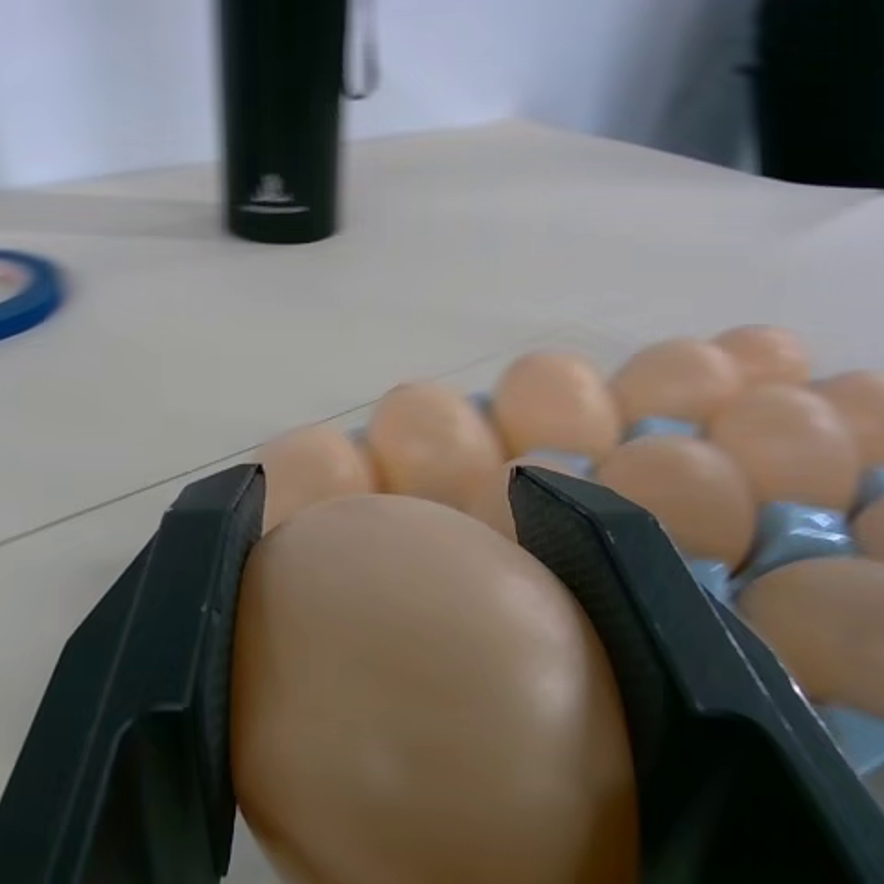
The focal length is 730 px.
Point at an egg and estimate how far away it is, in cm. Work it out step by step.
Position in the image: (431, 702)
Edges: (234, 689), (614, 689)
Apparent size = 614 − 234 = 380 px
Physical size ≈ 3.6 cm
Depth = focal length × physical size ÷ apparent size = 730 × 3.6 ÷ 380 = 6.9 cm
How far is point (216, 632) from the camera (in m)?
0.067
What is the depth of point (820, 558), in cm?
17.5
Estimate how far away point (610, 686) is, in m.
0.068
